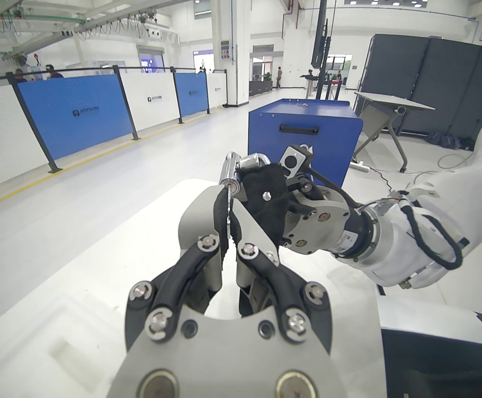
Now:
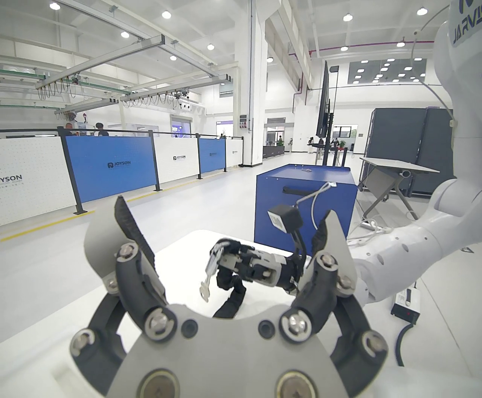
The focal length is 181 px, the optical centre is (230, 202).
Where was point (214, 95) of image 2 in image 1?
[187, 16]
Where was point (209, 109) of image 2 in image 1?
[183, 35]
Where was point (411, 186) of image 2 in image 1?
[401, 125]
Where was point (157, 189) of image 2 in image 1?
[135, 138]
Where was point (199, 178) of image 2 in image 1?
[180, 122]
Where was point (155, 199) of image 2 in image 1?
[134, 150]
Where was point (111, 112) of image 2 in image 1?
[66, 48]
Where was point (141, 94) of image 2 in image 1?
[98, 21]
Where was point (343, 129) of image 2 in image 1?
[336, 60]
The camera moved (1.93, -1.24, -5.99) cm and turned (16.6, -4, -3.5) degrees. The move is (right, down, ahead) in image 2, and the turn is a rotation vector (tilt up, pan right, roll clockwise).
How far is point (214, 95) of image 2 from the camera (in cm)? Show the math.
In image 1: (187, 16)
Lens distortion: too large to triangulate
Depth by eye ≈ 597.6 cm
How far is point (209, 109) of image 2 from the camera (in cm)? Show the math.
In image 1: (183, 35)
Lens distortion: too large to triangulate
Depth by eye ≈ 612.5 cm
